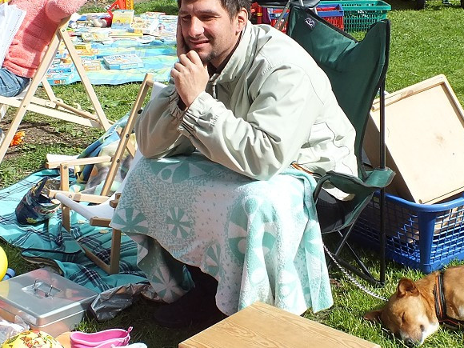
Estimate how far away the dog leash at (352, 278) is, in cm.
366.3
